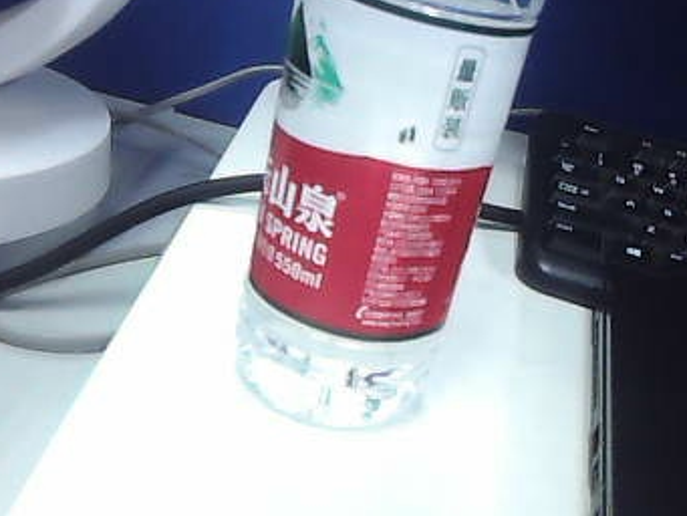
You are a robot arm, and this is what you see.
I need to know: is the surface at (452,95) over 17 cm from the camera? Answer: Yes
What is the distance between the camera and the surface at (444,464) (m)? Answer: 0.268
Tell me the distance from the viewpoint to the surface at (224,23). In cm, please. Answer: 57.3
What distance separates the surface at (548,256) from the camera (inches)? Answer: 15.3
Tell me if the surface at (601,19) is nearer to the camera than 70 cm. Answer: Yes
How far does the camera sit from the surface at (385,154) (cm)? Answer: 23.8
